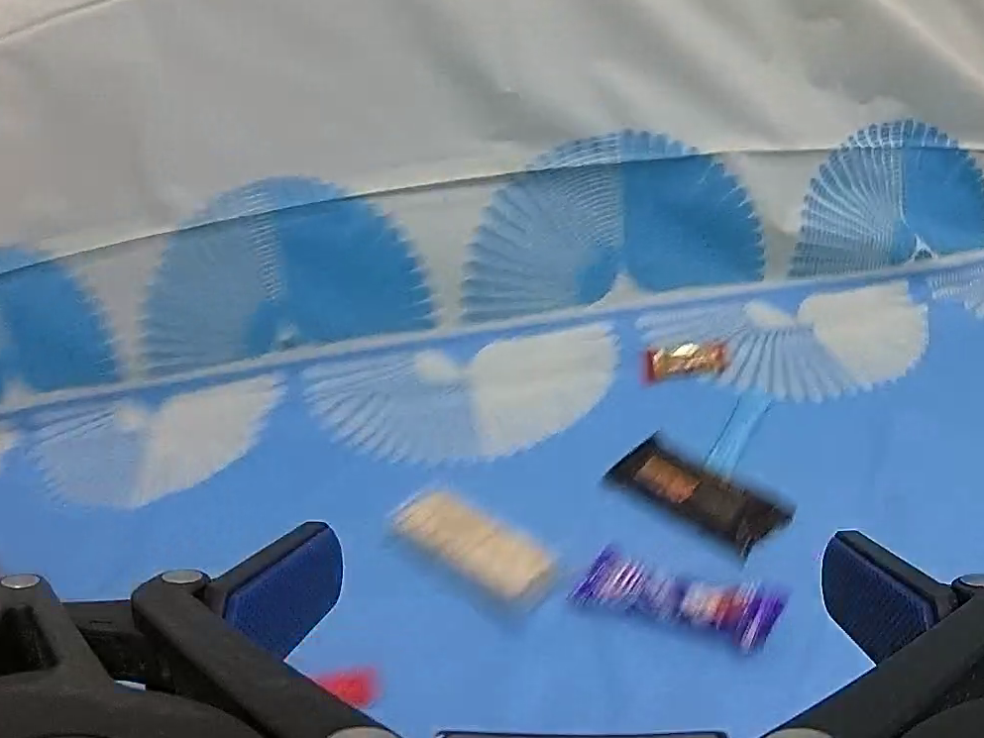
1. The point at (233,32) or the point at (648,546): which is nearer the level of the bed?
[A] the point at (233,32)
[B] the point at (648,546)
B
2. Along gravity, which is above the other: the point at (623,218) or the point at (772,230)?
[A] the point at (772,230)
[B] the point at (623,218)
B
